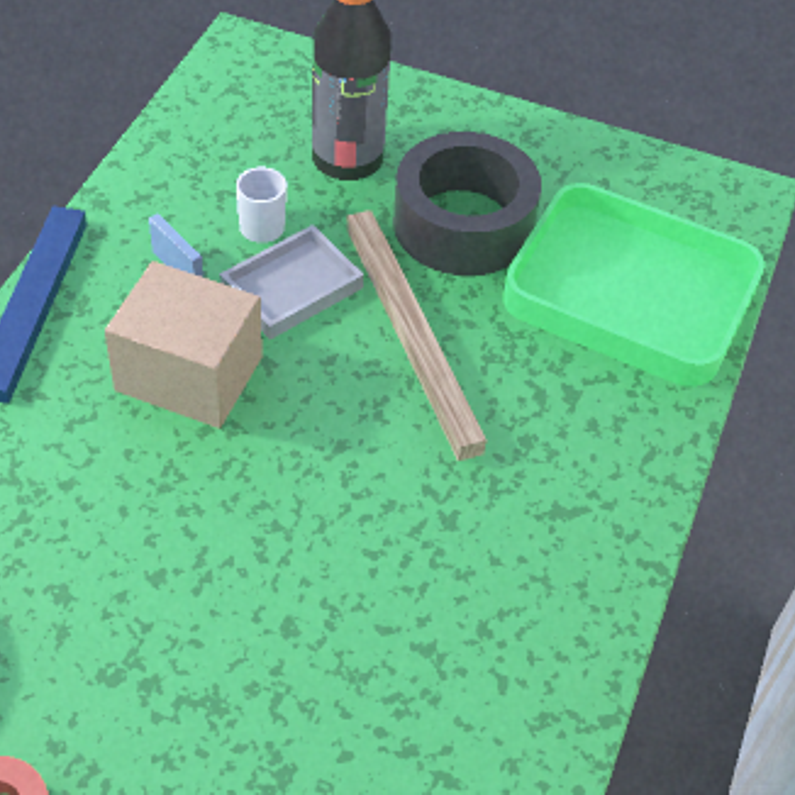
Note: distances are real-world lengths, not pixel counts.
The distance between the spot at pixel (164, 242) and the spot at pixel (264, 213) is 7.9 centimeters.
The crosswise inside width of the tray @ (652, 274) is 12.5 centimeters.
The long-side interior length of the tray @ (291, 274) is 7.8 centimeters.
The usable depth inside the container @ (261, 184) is 4.3 centimeters.
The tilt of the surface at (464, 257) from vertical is 0°.
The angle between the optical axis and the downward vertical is 38°.
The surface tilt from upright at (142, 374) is 0°.
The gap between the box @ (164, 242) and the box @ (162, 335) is 3.4 centimeters.
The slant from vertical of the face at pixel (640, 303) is 90°.
